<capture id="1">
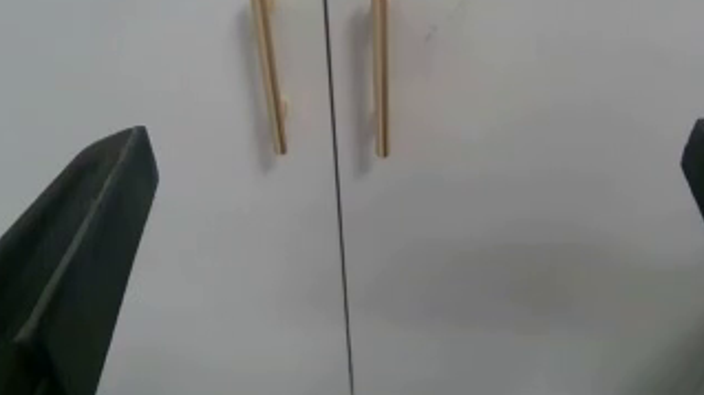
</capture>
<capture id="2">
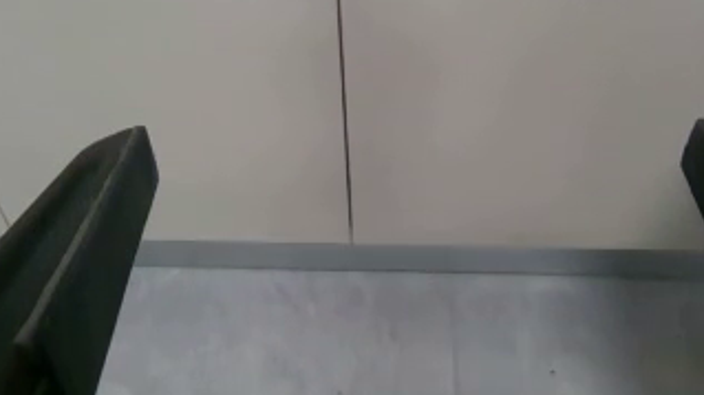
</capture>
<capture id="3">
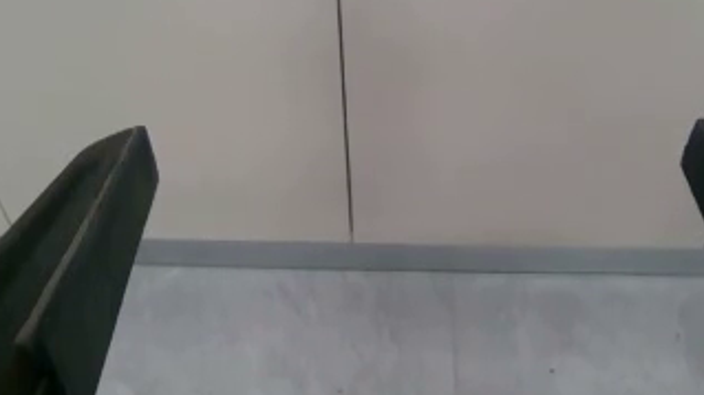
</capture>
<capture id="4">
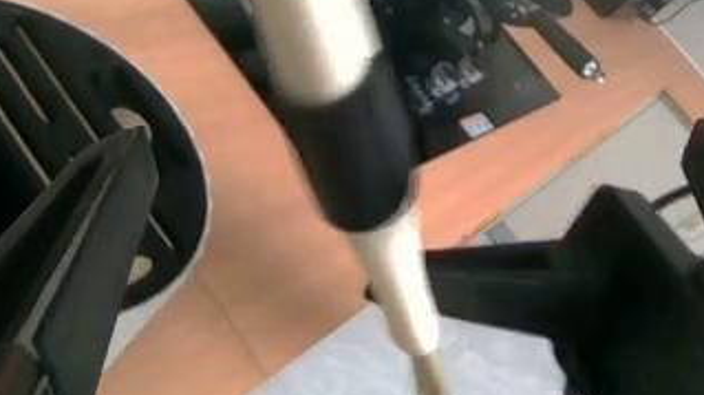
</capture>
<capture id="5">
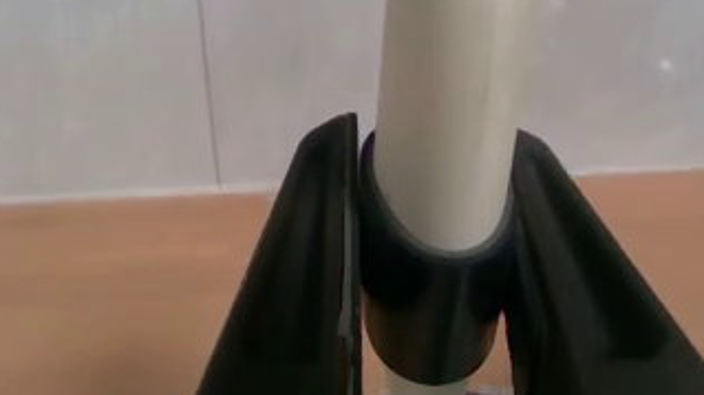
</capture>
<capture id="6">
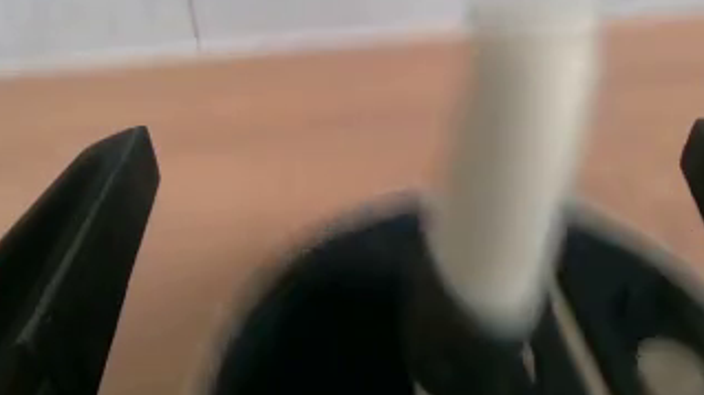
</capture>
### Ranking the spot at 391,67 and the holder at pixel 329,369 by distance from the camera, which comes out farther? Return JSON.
{"result": "spot at 391,67"}

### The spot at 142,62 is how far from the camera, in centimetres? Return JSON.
{"result_cm": 64.6}

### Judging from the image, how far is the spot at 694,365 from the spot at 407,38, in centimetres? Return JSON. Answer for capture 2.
{"result_cm": 53.6}

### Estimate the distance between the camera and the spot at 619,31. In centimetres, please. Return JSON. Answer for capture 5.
{"result_cm": 70.8}

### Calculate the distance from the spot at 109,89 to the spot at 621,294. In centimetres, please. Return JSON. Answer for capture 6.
{"result_cm": 51.4}

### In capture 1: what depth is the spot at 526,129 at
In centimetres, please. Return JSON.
{"result_cm": 58.4}

